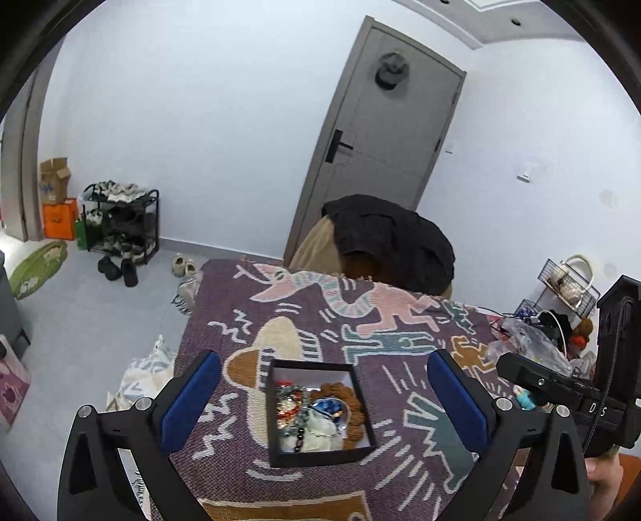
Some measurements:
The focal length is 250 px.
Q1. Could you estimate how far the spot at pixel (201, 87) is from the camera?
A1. 106.8 cm

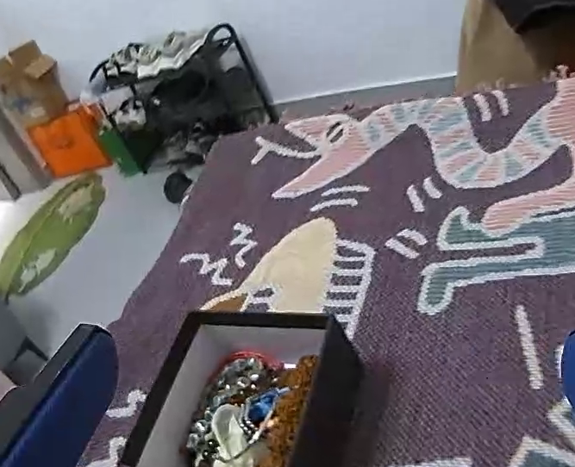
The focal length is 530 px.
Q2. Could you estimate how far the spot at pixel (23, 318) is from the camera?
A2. 186.9 cm

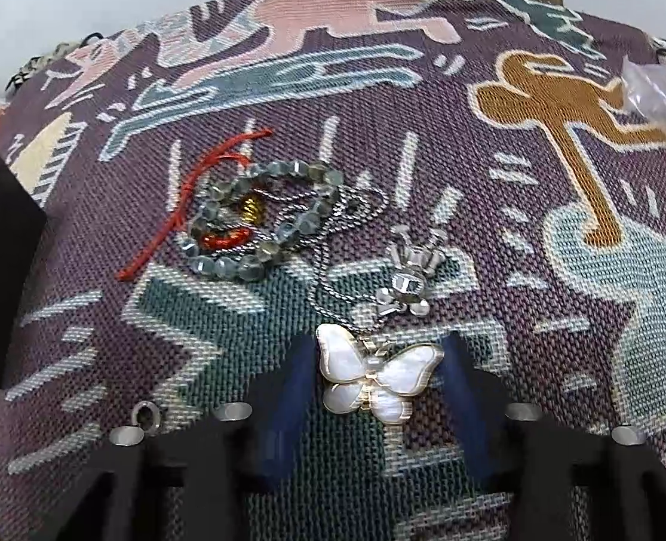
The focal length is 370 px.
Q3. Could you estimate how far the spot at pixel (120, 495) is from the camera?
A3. 4.9 cm

